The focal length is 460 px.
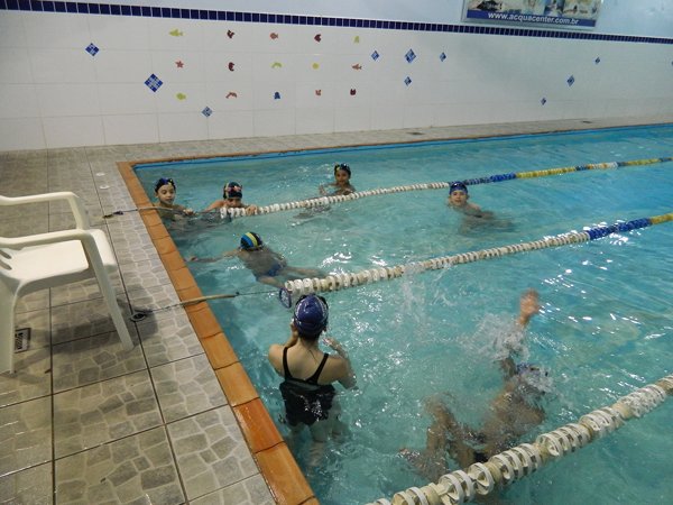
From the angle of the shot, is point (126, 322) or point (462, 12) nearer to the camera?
point (126, 322)

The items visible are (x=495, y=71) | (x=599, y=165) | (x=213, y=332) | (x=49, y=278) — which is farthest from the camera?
(x=495, y=71)

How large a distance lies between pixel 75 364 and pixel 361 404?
5.56 feet

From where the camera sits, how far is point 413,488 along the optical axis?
1.97m

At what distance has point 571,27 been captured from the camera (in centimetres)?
1063

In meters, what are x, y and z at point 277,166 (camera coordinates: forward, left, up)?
(7.39, 0.95, 1.39)

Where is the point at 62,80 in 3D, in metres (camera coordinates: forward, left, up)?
(6.68, 4.01, 2.51)

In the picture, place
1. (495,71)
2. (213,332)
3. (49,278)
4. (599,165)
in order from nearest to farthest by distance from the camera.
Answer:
(49,278) < (213,332) < (599,165) < (495,71)

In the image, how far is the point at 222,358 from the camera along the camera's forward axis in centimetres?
264

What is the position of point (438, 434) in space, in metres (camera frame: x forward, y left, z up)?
(2.58, -0.57, -1.03)

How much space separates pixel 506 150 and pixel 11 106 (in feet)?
27.9

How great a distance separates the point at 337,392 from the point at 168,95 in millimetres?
6319

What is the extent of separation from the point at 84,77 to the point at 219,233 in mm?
3795

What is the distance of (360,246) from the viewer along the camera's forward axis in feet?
16.6

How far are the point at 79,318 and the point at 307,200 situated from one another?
3293 millimetres

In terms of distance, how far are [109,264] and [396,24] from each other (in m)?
7.91

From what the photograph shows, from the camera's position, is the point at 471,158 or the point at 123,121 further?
the point at 471,158

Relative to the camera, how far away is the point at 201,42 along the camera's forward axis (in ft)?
24.0

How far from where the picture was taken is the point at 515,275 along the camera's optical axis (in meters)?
4.58

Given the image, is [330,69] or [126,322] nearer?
[126,322]

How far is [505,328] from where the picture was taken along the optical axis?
3787 millimetres

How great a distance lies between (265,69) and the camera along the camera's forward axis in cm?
793

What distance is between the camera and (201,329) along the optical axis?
2.91 m
